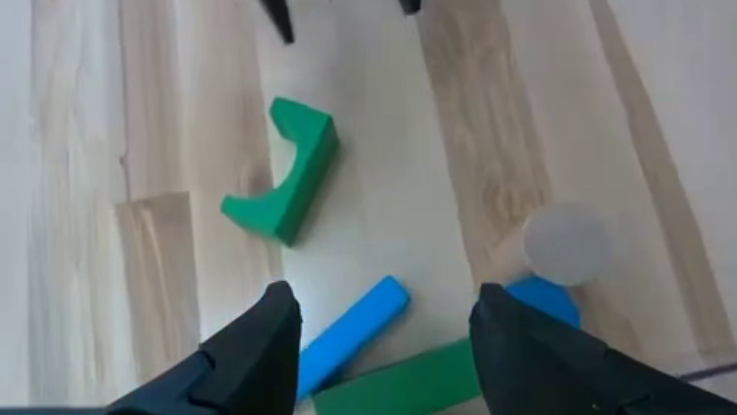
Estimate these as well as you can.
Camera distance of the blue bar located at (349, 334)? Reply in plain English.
Depth: 205 mm.

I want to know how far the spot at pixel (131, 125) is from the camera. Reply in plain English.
It's about 261 mm away.

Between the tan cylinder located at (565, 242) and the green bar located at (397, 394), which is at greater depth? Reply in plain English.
The green bar is further away.

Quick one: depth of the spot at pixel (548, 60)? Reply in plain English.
Somewhere near 262 mm.

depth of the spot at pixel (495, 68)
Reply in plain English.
The camera is 262 mm from the spot at pixel (495, 68).

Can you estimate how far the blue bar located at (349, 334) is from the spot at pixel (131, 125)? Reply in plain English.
Looks like 163 mm.

